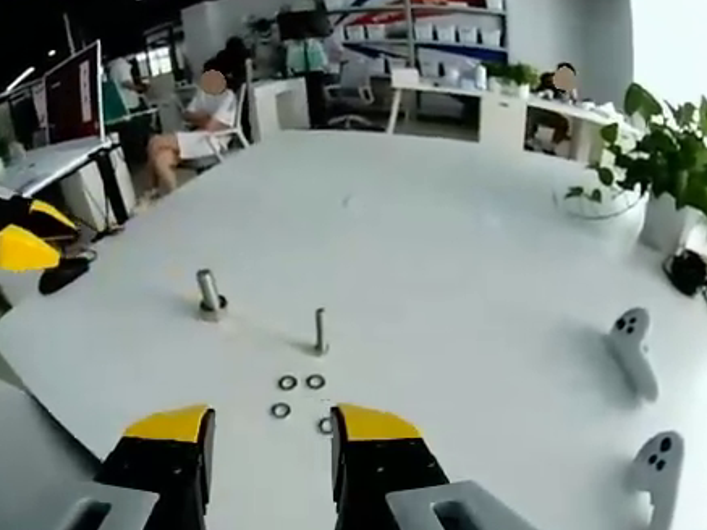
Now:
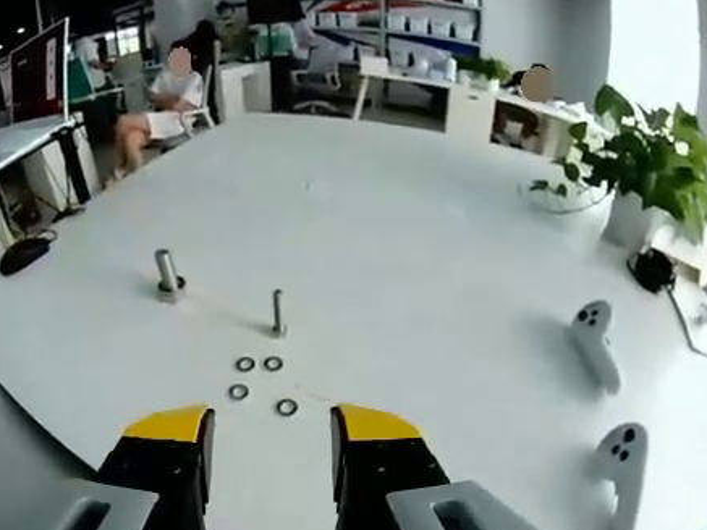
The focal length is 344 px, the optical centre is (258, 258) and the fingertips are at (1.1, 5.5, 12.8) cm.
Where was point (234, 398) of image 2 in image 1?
[276, 416]
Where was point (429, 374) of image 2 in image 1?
[466, 388]
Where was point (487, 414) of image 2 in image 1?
[521, 427]
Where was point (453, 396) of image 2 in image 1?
[489, 410]
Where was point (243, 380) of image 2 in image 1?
[285, 399]
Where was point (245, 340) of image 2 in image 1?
[287, 358]
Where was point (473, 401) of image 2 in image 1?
[508, 414]
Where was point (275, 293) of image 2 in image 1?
[318, 311]
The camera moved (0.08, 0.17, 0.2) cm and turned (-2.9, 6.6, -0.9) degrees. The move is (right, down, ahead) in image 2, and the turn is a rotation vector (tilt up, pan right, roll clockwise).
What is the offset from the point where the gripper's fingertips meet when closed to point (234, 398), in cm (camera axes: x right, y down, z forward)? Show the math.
In image 1: (276, 416)
Lens distortion: small
Corrected for the turn = (276, 416) rotated by (2.9, -6.6, 0.9) degrees = (234, 395)
Disparity in y = 395 - 398 = -3 px, too small to triangulate
Depth ≈ 29.2 cm
Right of the camera ≈ -2.2 cm
Down from the camera ≈ 12.6 cm
Offset = (right, down, depth) - fingertips = (-2.2, 12.6, 29.2) - (1.1, 5.5, 12.8) = (-3.3, 7.1, 16.4) cm
Between the fingers? no
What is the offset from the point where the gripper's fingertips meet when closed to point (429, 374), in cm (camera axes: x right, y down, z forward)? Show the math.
In image 1: (466, 388)
Lens distortion: too large to triangulate
Depth ≈ 28.9 cm
Right of the camera ≈ 16.5 cm
Down from the camera ≈ 11.2 cm
Offset = (right, down, depth) - fingertips = (16.5, 11.2, 28.9) - (1.1, 5.5, 12.8) = (15.4, 5.7, 16.1) cm
Between the fingers? no
